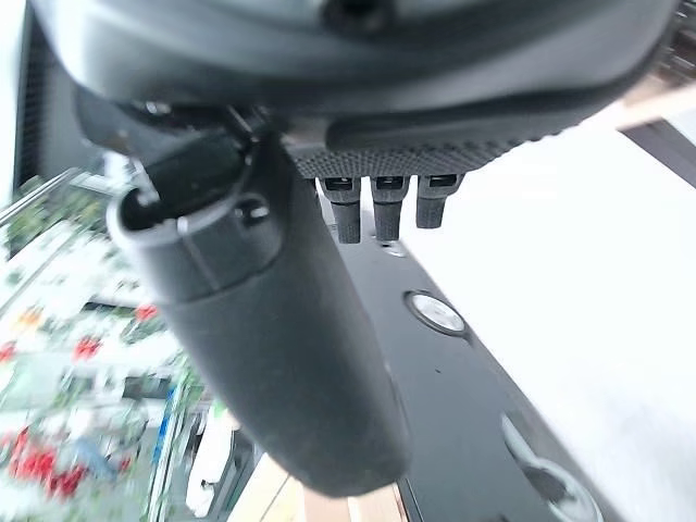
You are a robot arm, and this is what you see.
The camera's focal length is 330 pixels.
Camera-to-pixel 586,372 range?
about 61.2 cm

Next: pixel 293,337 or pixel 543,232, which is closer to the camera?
pixel 293,337

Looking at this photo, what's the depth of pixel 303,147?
about 7.2 cm

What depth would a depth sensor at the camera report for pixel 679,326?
about 50.5 cm

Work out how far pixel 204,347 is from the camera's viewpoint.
about 7.0 cm

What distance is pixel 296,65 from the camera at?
about 4.7 cm

